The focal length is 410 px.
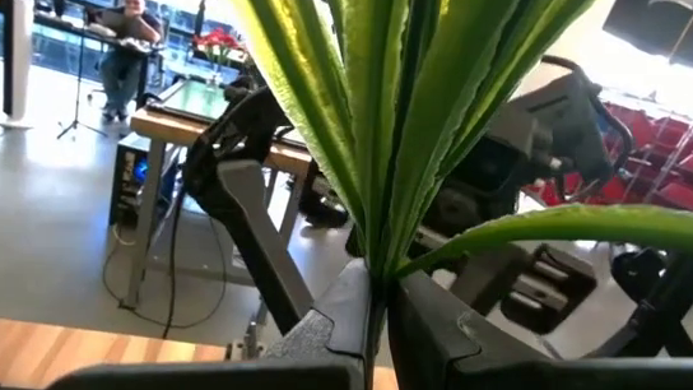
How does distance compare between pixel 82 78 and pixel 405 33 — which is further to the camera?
pixel 82 78

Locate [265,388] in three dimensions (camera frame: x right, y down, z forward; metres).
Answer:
(-0.007, 0.017, 0.035)

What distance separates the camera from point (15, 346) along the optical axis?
1.579 ft

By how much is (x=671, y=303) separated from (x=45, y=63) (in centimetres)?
440.6

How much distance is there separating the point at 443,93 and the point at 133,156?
2.36m

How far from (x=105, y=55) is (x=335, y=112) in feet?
12.63

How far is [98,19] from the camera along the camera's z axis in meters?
3.31

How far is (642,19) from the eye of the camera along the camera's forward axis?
189.12 inches

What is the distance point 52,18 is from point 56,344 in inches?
142.25

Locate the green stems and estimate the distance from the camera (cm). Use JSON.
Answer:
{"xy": [375, 114], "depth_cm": 8.8}

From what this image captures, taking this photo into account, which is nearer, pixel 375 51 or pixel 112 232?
pixel 375 51

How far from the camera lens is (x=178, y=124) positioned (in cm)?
153.1

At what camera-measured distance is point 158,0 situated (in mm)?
3576

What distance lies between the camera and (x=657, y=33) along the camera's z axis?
4832 millimetres

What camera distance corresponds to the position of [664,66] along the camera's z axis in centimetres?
481.9

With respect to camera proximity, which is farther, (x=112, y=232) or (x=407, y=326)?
(x=112, y=232)

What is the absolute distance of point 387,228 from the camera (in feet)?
0.31

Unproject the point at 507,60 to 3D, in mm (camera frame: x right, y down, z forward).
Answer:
(33, -28, 86)
